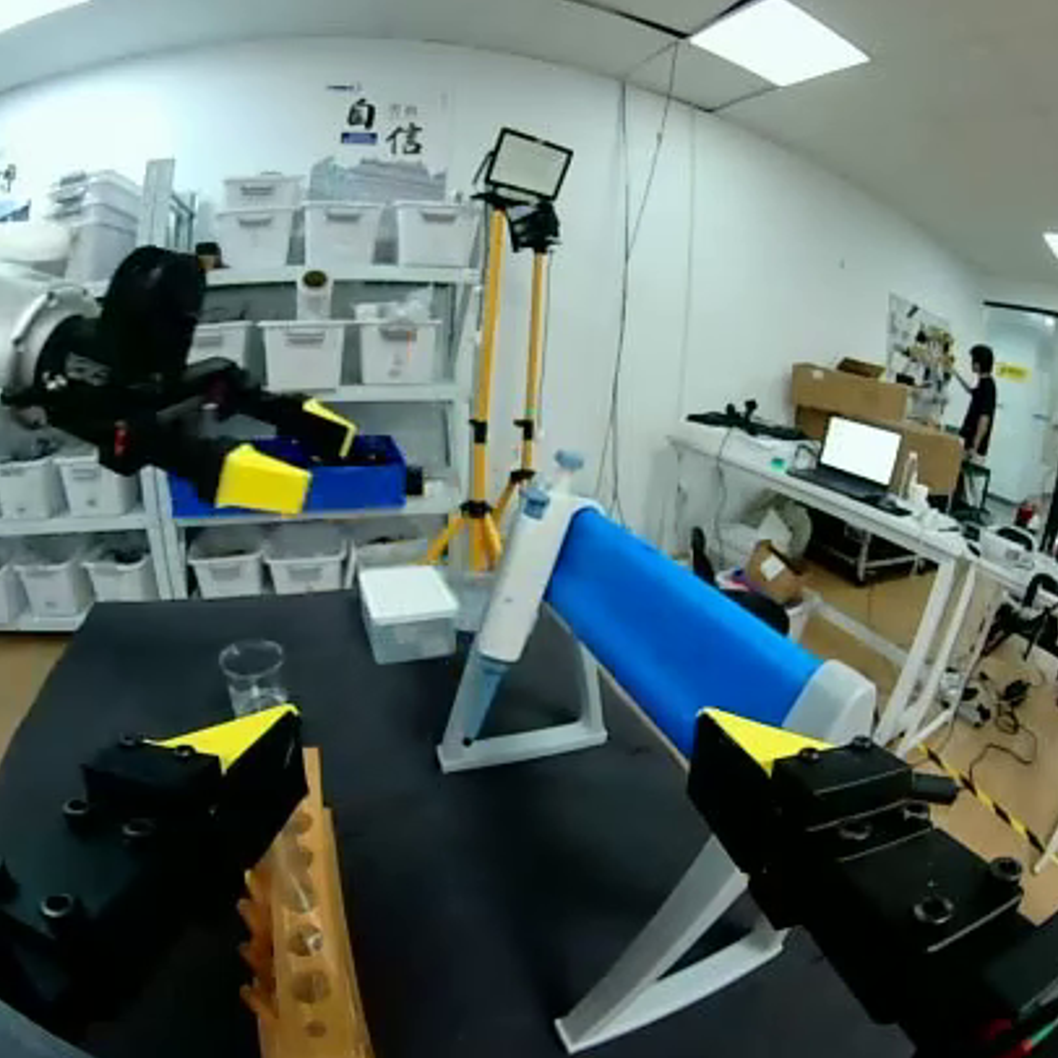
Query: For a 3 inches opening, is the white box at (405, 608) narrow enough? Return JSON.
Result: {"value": false}
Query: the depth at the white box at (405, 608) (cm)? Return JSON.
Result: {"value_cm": 63.4}
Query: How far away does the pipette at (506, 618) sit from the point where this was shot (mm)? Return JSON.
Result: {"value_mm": 362}
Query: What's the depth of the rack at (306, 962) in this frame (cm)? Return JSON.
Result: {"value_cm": 20.1}
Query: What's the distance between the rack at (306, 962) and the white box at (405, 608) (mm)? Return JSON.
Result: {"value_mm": 451}
